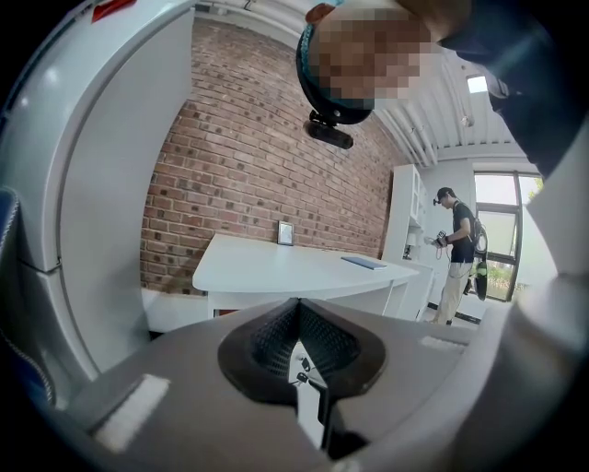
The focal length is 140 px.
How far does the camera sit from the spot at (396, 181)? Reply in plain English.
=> 146.3 centimetres.
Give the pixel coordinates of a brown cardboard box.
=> I can't tell, because I don't see any brown cardboard box.
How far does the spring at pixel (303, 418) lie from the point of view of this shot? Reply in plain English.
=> I can't tell, because I don't see any spring.
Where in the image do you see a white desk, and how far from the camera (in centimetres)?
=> (277, 268), 37.3 centimetres
